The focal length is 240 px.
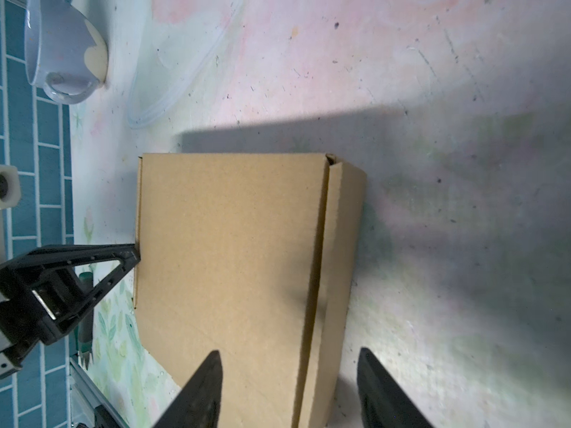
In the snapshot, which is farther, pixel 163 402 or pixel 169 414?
pixel 163 402

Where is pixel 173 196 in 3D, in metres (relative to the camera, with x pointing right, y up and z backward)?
(-0.088, 0.012, -0.192)

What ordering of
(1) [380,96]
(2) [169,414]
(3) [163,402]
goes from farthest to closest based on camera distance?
(3) [163,402], (1) [380,96], (2) [169,414]

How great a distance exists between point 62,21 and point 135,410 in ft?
1.66

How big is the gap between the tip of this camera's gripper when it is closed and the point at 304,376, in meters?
0.04

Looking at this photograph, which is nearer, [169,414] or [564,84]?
[169,414]

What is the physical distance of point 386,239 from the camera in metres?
0.13

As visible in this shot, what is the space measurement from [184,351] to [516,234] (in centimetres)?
21.5

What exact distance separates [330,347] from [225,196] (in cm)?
10.1

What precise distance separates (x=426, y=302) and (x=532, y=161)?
7.3 centimetres

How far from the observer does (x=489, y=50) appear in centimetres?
10.9

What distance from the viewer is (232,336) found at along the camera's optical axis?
14.7 centimetres

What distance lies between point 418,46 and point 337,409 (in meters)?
0.20

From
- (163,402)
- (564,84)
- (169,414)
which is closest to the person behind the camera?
(169,414)

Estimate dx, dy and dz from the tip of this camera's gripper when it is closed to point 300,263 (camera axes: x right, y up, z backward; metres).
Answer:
(0.008, 0.031, -0.025)

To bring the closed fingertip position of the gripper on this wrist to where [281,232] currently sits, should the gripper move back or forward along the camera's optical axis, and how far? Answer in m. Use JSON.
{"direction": "forward", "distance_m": 0.032}

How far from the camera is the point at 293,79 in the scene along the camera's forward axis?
17.2 cm

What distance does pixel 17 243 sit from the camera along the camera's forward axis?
501 millimetres

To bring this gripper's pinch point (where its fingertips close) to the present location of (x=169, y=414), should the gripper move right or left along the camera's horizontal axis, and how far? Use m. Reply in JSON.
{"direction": "left", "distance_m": 0.031}

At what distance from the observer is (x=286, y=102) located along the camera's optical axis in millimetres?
176

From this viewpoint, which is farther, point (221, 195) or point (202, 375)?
point (221, 195)

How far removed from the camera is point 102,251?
0.22m

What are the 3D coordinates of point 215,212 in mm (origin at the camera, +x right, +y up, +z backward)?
(-45, 0, -158)

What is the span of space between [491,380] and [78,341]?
2.057ft

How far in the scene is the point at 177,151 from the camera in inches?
10.39

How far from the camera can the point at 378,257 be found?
5.34 inches

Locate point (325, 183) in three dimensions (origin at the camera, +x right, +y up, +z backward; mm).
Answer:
(19, 13, -111)
